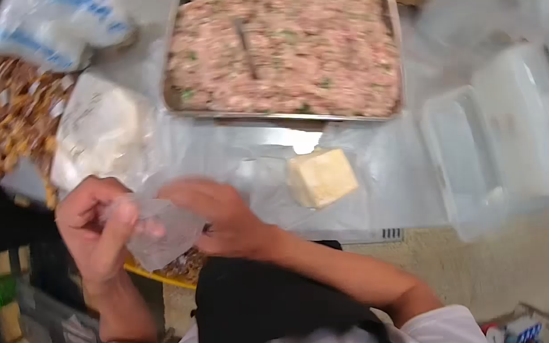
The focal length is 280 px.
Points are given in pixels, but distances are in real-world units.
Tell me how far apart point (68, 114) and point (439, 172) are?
83.7 centimetres

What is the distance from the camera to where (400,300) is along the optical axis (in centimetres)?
30.2

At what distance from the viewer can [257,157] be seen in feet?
1.78

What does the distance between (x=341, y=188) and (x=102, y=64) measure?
738 millimetres

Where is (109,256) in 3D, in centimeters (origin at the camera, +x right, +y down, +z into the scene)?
(-12.8, 7.1, 18.2)

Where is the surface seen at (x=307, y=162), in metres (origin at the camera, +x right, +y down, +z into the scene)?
(0.057, -0.015, 0.478)

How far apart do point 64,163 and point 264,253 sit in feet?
1.61

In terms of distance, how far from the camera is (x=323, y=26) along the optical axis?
478mm

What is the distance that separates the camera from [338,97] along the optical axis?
45.7 centimetres

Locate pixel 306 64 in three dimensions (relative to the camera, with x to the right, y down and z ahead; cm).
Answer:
(5.9, -19.5, 47.4)

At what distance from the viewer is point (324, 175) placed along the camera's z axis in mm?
468

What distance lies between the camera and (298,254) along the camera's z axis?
322mm

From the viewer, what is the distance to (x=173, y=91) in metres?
0.52

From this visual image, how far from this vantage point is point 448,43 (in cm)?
50.2

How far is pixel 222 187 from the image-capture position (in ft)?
0.96
